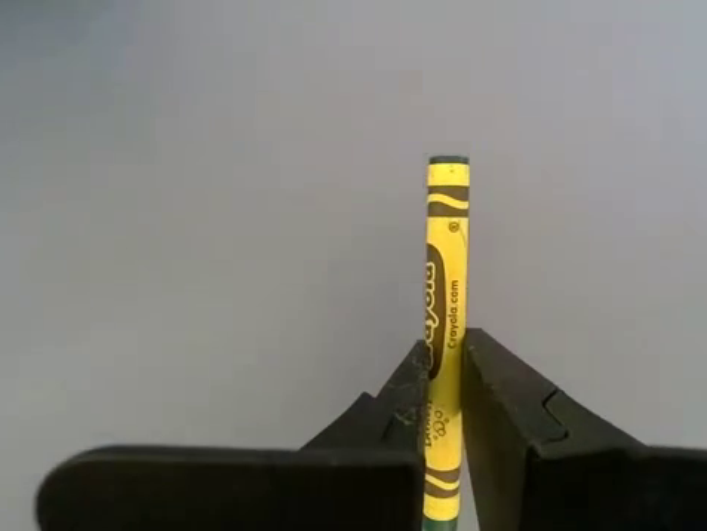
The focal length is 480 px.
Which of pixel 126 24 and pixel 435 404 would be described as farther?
pixel 126 24

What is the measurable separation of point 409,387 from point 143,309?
8.6 cm

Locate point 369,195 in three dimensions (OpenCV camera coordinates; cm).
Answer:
(0.5, -1.9, 13.1)

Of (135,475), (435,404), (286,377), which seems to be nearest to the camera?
(135,475)

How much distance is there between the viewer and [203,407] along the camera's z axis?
0.13 meters

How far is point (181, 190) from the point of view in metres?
0.13

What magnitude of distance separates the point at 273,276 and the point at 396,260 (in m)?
0.03

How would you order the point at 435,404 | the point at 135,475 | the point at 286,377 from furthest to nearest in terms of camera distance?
the point at 286,377
the point at 435,404
the point at 135,475

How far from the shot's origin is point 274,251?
0.426 ft

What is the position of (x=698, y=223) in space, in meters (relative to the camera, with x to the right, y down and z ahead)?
(0.100, -0.012, 0.132)

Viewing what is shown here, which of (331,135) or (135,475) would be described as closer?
(135,475)

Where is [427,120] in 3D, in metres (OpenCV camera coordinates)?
(0.021, -0.040, 0.132)

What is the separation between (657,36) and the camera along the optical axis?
133 mm

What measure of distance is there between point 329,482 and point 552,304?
11.2 cm

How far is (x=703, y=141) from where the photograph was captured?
0.436ft

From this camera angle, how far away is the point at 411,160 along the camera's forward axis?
0.431 feet

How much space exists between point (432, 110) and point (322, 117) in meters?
0.03

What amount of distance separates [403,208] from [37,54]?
0.10 m

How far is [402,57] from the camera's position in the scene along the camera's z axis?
0.434ft

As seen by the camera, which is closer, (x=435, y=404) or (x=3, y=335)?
(x=435, y=404)

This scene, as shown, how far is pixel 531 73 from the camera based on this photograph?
13.3 cm

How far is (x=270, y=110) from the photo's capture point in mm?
131

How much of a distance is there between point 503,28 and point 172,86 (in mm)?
93
